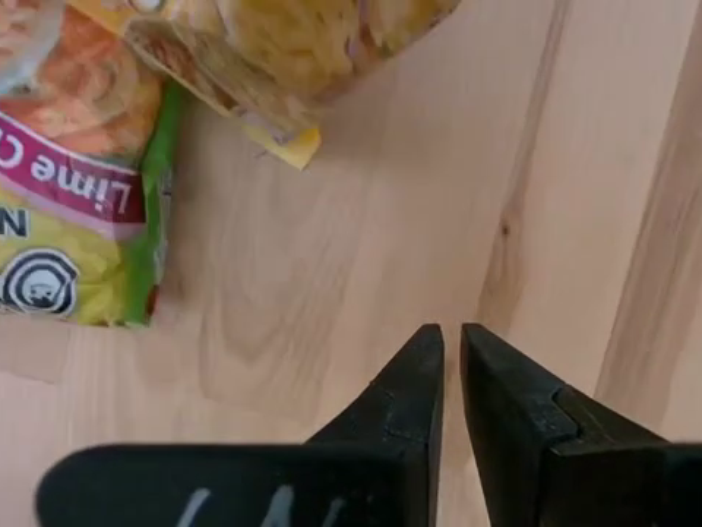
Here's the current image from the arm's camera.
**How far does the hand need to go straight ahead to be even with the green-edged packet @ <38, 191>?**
1.4 inches.

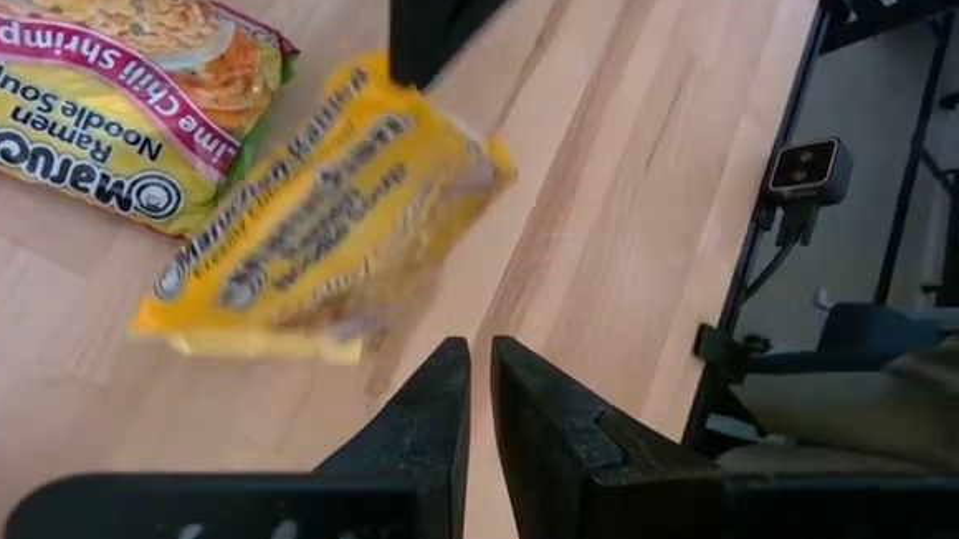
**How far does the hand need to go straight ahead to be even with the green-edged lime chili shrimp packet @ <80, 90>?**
4.8 inches.

